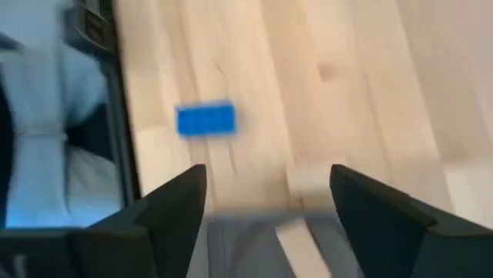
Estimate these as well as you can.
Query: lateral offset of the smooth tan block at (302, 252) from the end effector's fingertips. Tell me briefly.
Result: Best guess: 5.0 cm right.
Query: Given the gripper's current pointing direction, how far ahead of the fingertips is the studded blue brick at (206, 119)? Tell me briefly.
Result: The studded blue brick at (206, 119): 17.0 cm.
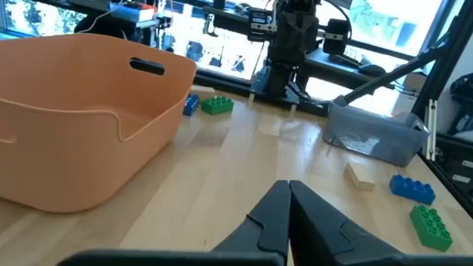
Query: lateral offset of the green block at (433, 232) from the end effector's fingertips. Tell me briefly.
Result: Best guess: 21.1 cm right.
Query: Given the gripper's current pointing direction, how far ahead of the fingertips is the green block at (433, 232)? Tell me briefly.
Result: The green block at (433, 232): 22.1 cm.
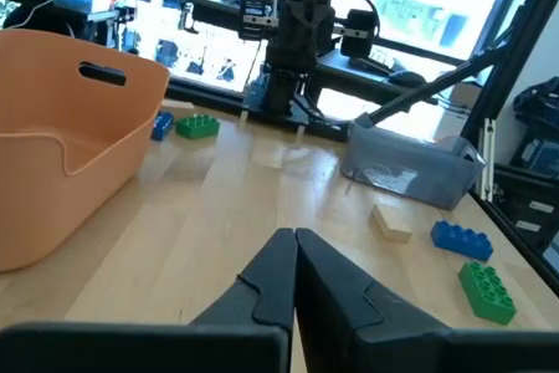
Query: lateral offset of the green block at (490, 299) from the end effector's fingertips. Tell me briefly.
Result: Best guess: 21.1 cm right.
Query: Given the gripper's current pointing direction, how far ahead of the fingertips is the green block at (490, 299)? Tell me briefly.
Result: The green block at (490, 299): 22.1 cm.
